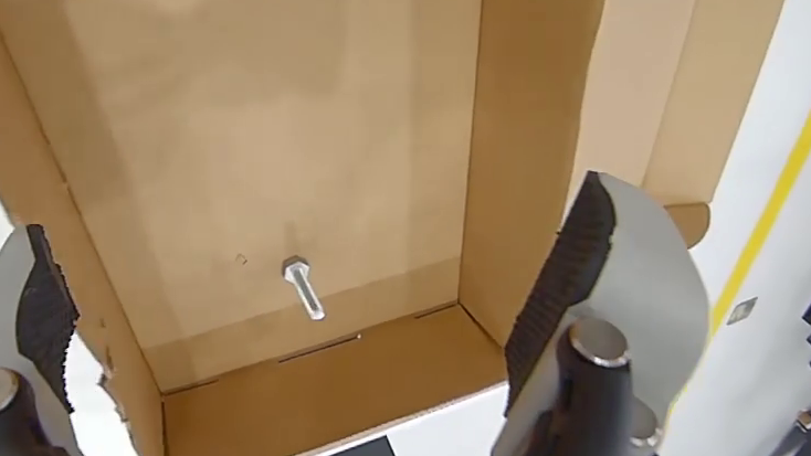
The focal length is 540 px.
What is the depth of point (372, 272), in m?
0.319
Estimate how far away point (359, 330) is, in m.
0.344
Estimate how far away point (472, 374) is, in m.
0.315
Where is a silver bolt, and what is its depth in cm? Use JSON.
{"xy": [301, 286], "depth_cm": 28.6}
